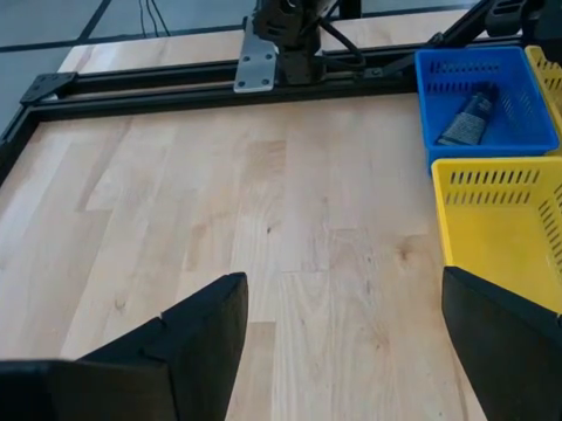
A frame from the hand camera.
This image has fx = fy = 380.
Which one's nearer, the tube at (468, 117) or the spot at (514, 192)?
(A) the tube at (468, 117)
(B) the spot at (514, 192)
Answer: B
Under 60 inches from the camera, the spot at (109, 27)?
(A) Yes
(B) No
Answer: B
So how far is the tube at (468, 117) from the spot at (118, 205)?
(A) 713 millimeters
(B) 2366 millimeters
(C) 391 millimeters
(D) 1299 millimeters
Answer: C
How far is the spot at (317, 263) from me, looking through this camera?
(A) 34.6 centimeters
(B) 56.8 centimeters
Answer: A
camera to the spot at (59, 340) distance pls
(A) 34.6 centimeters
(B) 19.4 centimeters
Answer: A
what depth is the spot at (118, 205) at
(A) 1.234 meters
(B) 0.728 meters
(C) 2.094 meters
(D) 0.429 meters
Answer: D
